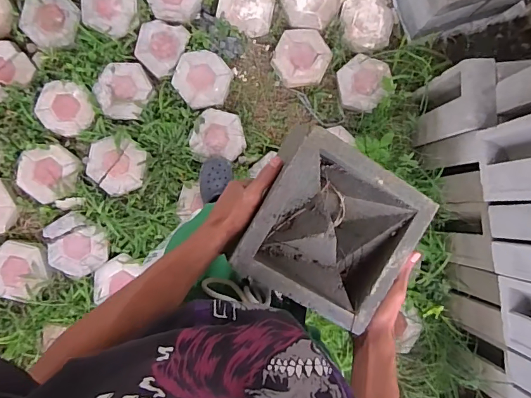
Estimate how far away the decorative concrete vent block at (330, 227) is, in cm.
51.9
